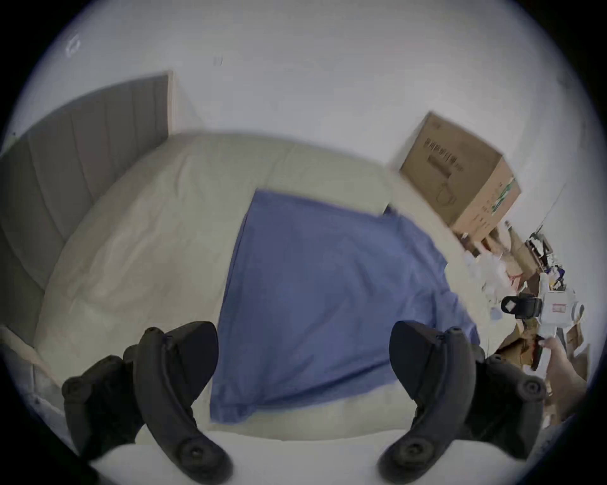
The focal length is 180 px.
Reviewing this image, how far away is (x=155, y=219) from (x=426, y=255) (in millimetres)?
792

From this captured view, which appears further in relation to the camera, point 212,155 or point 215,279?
point 212,155

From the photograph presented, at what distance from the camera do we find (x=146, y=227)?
1.021 feet

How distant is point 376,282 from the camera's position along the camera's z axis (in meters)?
0.383

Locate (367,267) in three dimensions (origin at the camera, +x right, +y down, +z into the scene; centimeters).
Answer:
(15.0, 5.7, 40.7)

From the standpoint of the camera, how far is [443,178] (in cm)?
76.3

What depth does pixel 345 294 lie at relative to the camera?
0.344 meters

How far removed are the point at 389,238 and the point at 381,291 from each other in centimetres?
20.6

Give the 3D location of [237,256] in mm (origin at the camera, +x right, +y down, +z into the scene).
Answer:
(-131, 25, 337)

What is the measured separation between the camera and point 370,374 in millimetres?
237

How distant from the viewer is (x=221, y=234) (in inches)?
14.21

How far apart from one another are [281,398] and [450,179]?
1121 mm

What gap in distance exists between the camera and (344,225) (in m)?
0.488

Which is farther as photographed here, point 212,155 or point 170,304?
point 212,155

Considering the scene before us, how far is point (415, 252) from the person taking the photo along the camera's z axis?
503 mm

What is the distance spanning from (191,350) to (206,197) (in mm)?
451

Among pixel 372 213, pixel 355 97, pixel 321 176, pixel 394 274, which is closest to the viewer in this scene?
pixel 394 274

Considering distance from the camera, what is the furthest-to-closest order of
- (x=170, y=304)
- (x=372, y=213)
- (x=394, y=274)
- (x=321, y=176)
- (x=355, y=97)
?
(x=355, y=97) → (x=321, y=176) → (x=372, y=213) → (x=394, y=274) → (x=170, y=304)

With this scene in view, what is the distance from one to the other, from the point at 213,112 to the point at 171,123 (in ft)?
0.867

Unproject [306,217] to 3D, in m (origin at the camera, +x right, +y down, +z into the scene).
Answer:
(0.007, -0.067, 0.467)

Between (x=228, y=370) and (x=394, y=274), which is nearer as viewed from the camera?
(x=228, y=370)

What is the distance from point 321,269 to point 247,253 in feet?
0.512

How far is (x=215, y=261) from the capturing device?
31.5 cm
